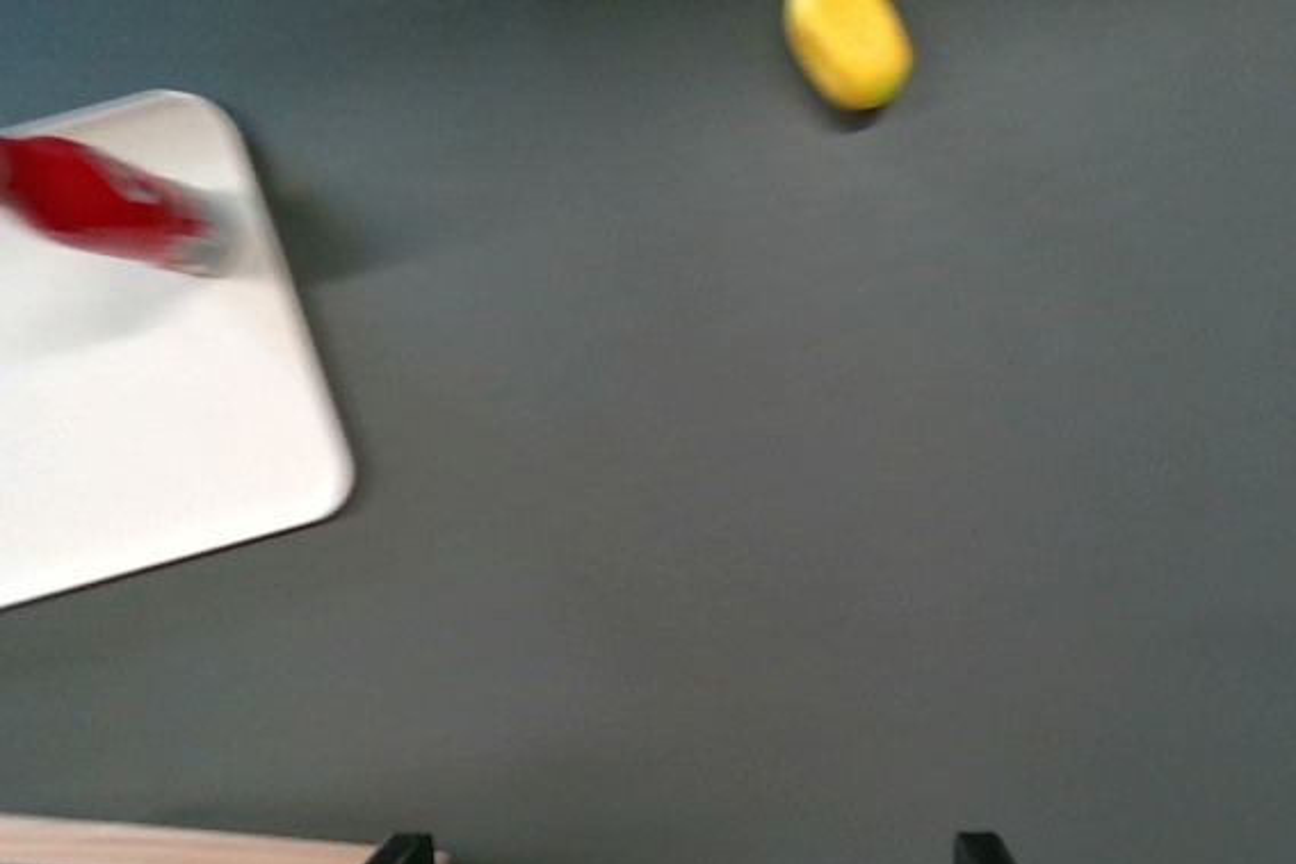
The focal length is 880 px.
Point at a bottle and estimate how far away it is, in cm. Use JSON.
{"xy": [103, 197], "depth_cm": 42.8}
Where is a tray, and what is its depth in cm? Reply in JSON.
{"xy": [163, 434], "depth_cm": 54.8}
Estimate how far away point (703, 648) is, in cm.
58.5
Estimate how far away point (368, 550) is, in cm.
56.7
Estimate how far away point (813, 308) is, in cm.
55.4
